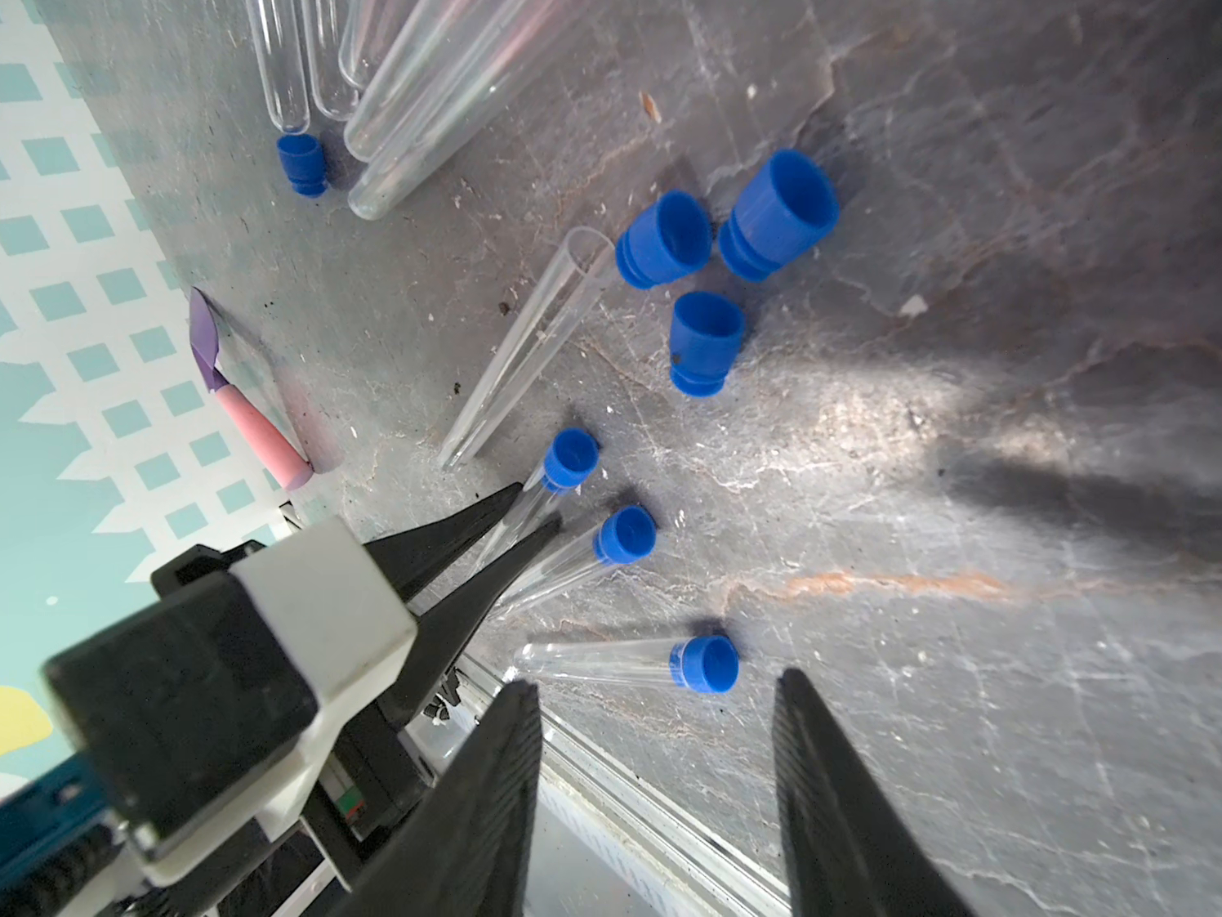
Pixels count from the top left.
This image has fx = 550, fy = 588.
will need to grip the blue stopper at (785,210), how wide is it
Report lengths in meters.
0.015 m
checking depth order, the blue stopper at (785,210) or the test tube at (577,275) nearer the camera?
The blue stopper
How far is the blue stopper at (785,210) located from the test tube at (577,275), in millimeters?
76 mm
